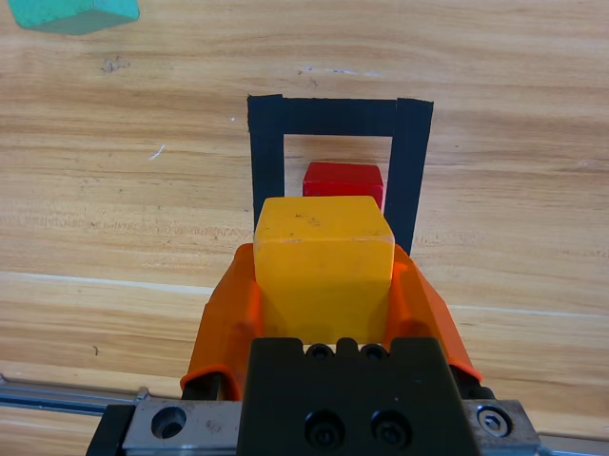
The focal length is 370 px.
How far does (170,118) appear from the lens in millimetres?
219

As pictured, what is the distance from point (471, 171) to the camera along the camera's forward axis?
21.4 centimetres

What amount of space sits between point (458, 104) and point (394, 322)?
14.2cm

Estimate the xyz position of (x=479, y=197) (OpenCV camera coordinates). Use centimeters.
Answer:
(10.3, -2.3, 22.0)

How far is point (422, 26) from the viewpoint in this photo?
0.611ft

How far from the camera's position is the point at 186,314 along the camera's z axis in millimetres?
279

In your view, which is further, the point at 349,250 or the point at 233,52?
the point at 233,52

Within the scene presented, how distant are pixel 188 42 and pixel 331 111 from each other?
0.09 meters

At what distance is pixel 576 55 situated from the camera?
0.18 meters

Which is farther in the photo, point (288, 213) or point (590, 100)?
point (590, 100)

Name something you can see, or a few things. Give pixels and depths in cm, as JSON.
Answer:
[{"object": "red cube", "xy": [344, 180], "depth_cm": 18.5}, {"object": "yellow cube", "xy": [324, 262], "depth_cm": 11.5}]

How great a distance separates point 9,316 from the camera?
0.30 meters

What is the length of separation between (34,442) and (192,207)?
320 millimetres

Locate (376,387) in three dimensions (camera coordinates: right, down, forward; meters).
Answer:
(0.014, 0.029, 0.072)

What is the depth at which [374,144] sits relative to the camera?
8.41 inches

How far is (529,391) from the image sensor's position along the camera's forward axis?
0.28 metres

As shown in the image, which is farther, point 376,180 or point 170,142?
point 170,142

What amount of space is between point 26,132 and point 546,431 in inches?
17.00
